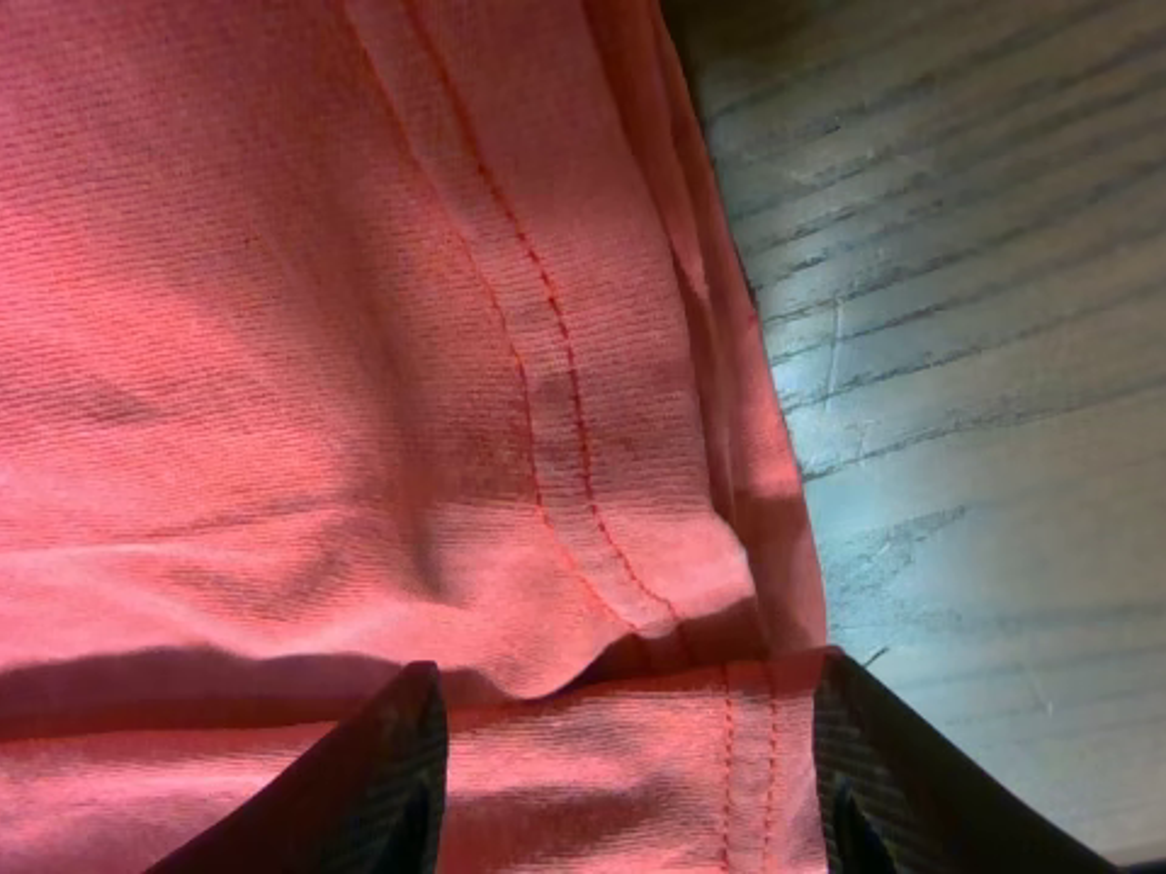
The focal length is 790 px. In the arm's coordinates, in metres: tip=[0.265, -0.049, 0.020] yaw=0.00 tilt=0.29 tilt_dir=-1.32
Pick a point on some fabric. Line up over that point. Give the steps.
Fabric: pixel (317, 409)
Where the gripper would land: (612, 579)
Error right in the picture ~ -0.035 m
Error up in the picture ~ 0.029 m
Picture right, in the arm's axes = (cos(yaw), sin(yaw)) = (cos(0.00), sin(0.00)) = (1.000, 0.000)
Picture up, in the arm's axes = (-sin(yaw), cos(yaw)) = (0.000, 1.000)
Move = error right * picture right + error up * picture up = -0.035 * (1.000, 0.000) + 0.029 * (0.000, 1.000) = (-0.035, 0.029) m
Goal = tip + move = (0.265, -0.049) + (-0.035, 0.029) = (0.230, -0.020) m
Distance to move = sqrt((-0.035)**2 + 0.029**2) = 0.045 m
Lined up before moving (within 0.02 m)? 0.045 >= 0.02, so no
